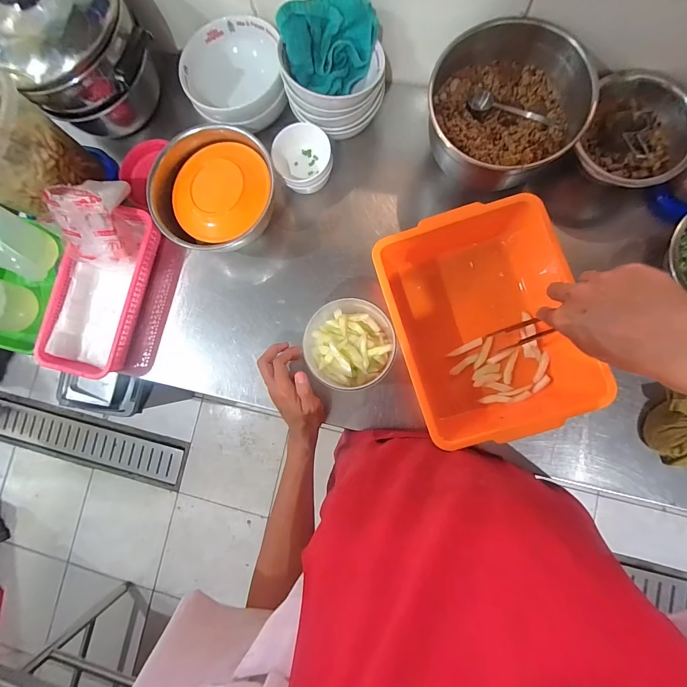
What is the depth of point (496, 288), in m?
0.432
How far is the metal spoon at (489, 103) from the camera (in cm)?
49.8
